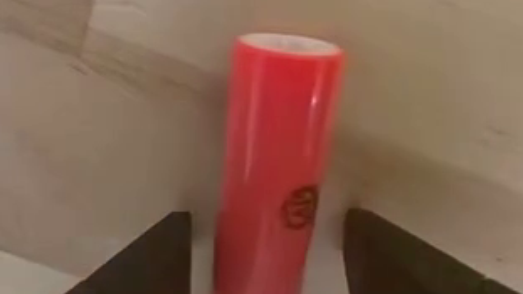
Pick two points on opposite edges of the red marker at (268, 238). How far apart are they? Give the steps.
True size ≈ 1.7 cm
Edges: (216, 233), (309, 242)
Size in pixels = √((309 − 216)² + (242 − 233)²) = 93 px
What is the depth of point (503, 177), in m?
0.11
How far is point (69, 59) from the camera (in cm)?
10.2
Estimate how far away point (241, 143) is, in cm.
9.0
